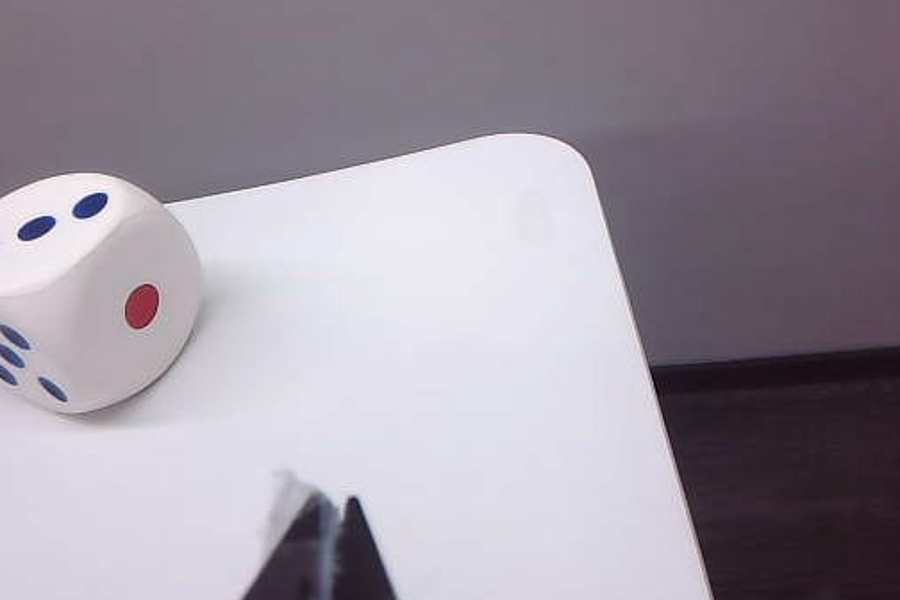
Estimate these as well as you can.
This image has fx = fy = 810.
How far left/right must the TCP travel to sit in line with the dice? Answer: 13.2 centimetres to the left
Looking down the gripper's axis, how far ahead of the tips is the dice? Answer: around 19.5 centimetres
